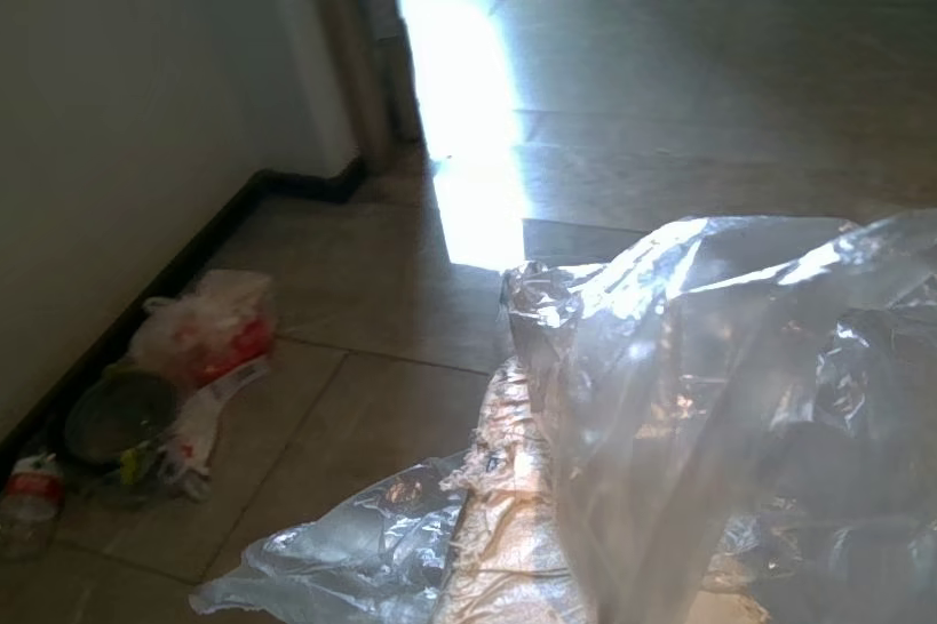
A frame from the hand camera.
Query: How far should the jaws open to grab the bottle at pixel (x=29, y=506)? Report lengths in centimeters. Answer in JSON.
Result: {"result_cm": 7.1}
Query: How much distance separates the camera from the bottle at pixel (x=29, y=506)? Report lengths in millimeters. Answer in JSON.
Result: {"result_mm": 938}
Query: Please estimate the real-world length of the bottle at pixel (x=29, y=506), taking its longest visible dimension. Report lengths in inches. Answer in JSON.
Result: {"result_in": 5.8}
